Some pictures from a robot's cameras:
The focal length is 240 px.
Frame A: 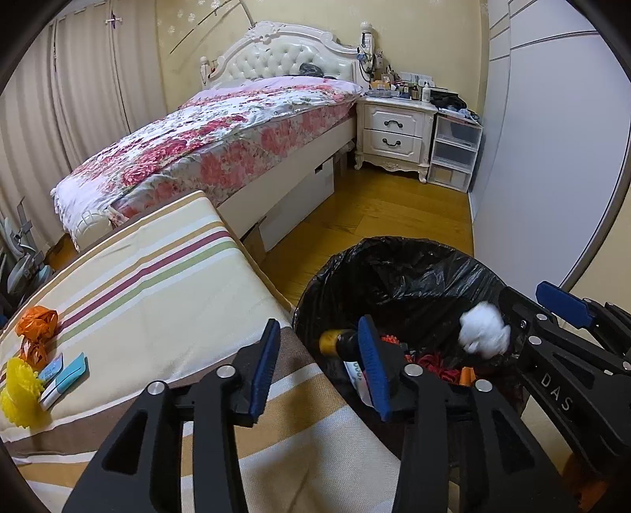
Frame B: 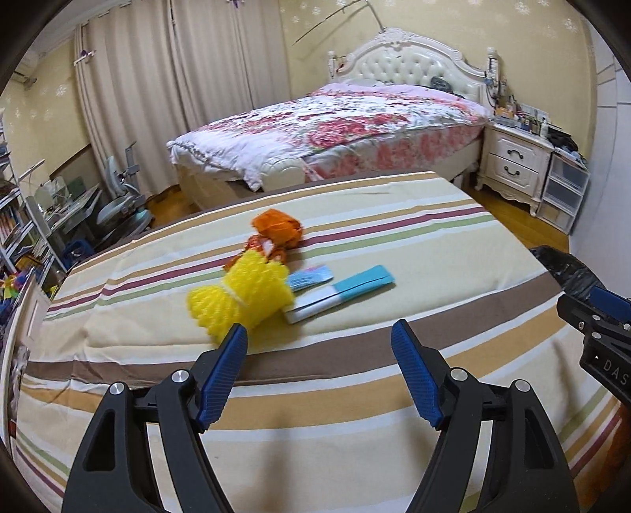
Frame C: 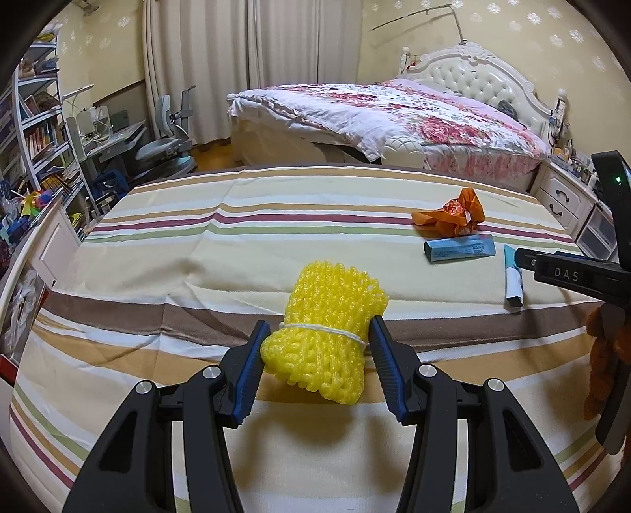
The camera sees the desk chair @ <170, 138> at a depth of 156cm.
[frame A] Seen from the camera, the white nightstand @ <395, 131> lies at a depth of 136cm.
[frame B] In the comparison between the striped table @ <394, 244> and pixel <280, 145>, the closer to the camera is the striped table @ <394, 244>.
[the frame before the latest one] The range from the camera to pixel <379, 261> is 22cm.
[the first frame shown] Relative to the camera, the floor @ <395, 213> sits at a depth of 130cm.
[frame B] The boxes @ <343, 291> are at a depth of 19cm.
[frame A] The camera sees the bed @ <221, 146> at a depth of 61cm.
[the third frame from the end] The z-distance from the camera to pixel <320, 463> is 9cm.
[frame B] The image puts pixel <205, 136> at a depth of 91cm.
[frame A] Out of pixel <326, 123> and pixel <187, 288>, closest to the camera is pixel <187, 288>.
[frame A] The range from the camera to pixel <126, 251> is 22cm.
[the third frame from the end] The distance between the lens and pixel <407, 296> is 30cm.
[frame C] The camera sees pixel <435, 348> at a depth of 14cm.
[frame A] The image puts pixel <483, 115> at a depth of 116cm.
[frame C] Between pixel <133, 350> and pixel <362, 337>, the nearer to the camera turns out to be pixel <362, 337>.
